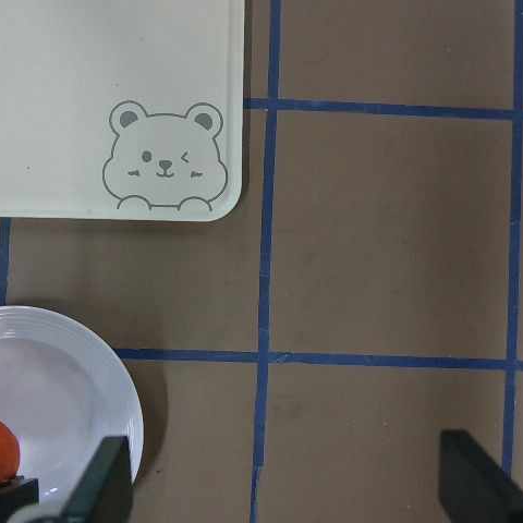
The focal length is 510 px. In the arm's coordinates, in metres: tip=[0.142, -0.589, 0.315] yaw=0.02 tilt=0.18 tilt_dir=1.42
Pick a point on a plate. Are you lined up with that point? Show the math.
Plate: at (41, 375)
Where the gripper would land: (248, 346)
Gap right in the image ≈ -0.189 m
Gap up in the image ≈ -0.021 m
Image right, in the arm's axes = (cos(yaw), sin(yaw)) = (cos(0.02), sin(0.02)) = (1.000, 0.020)
Image up, in the arm's axes = (-sin(yaw), cos(yaw)) = (-0.020, 1.000)
Move = gap right × image right + gap up × image up = -0.189 × (1.000, 0.020) + (-0.021) × (-0.020, 1.000) = (-0.189, -0.025) m
Target = tip + move = (0.142, -0.589) + (-0.189, -0.025) = (-0.047, -0.614) m
Length of the move = √((-0.189)² + (-0.025)²) = 0.191 m
Lined up (within 0.02 m)? 0.191 ≥ 0.02, so no
